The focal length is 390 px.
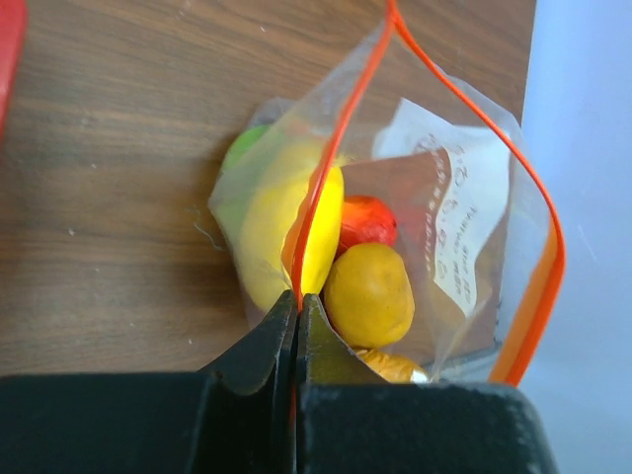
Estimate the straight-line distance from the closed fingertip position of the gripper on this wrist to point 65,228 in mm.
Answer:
195

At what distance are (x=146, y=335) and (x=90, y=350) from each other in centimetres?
3.8

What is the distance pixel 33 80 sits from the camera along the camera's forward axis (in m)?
0.234

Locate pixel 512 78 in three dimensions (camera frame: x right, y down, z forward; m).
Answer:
(0.286, -0.244, 0.575)

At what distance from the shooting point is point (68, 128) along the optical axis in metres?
0.248

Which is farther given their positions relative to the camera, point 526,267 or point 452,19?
point 526,267

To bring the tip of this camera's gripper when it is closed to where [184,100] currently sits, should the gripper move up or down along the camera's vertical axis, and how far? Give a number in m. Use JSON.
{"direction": "up", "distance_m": 0.131}

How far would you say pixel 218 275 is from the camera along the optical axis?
1.055 feet

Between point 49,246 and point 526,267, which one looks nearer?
point 49,246

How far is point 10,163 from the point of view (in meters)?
0.232

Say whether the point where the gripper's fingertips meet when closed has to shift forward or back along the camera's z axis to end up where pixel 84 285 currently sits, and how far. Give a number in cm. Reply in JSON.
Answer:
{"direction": "forward", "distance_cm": 11.4}

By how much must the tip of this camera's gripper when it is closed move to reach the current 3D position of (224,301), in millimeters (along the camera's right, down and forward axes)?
(-75, 28, 179)

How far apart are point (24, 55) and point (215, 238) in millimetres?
168

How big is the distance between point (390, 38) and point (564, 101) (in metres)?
0.373

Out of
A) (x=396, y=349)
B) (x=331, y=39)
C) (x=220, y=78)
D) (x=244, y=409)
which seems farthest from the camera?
(x=396, y=349)

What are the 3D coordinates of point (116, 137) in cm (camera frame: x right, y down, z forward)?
(-14.3, -7.1, 26.5)

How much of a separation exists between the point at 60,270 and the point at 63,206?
0.138 feet

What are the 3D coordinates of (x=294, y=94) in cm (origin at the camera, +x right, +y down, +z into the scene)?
(-2.5, -13.3, 34.9)

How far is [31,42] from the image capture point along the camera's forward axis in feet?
0.761

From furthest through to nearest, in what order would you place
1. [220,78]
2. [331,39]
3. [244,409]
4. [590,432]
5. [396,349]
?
1. [590,432]
2. [396,349]
3. [331,39]
4. [220,78]
5. [244,409]

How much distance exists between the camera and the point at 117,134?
265mm

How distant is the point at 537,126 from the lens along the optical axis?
2.114 ft

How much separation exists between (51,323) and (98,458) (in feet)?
0.919

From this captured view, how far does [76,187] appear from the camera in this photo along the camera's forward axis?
25.4 cm

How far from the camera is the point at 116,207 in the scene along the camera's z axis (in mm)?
270

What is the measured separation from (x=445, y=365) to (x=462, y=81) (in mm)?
388

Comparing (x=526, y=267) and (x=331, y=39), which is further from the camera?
(x=526, y=267)
